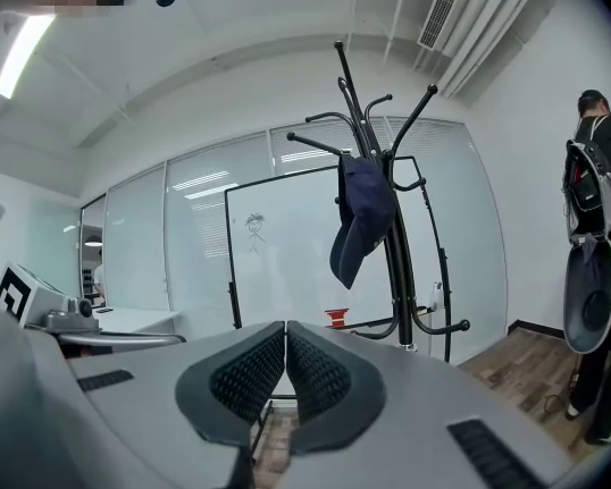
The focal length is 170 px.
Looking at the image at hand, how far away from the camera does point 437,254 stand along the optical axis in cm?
84.6

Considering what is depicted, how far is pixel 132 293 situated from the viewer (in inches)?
49.54

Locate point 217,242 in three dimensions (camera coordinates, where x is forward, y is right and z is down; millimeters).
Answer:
(1280, -711, -16)

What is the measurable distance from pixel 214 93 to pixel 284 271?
213.1 centimetres

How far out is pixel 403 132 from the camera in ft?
1.012

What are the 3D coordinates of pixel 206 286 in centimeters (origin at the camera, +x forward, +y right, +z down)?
(125.2, -81.0, 35.3)

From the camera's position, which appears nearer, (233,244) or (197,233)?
(233,244)

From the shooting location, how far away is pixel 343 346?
0.074m

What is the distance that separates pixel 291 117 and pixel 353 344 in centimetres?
177.6

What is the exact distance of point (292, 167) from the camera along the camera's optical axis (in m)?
1.341

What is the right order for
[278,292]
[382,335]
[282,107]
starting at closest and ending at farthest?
[382,335], [278,292], [282,107]

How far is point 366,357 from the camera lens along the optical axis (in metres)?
0.064

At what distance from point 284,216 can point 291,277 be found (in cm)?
33.6

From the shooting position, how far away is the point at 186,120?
1373 mm

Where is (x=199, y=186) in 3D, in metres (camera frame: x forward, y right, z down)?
(1.336, -0.957, -0.529)

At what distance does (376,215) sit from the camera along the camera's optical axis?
11.21 inches

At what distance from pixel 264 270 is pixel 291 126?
51.34 inches

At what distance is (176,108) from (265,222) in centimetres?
205.7

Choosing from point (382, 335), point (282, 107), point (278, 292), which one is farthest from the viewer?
point (282, 107)

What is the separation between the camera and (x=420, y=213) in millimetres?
871

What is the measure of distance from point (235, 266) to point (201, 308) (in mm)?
706

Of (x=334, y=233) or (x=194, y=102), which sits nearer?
(x=334, y=233)

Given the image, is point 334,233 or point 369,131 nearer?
point 369,131
